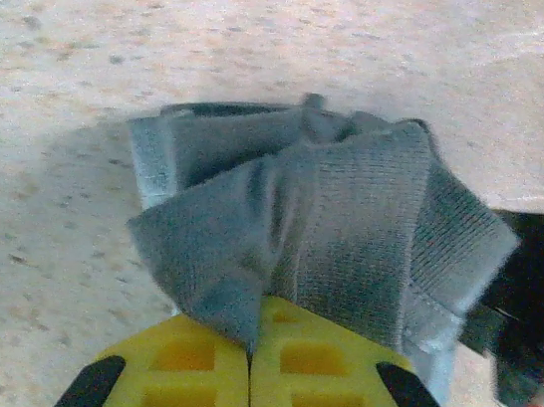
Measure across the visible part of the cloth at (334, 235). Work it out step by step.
True size: about 10.7 cm
Edges: (137, 183), (492, 277)
Size in pixels = sqrt((492 - 137)^2 + (277 - 183)^2) = 367 px
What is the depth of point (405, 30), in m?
0.233
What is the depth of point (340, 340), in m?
0.070
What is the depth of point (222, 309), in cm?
7.3
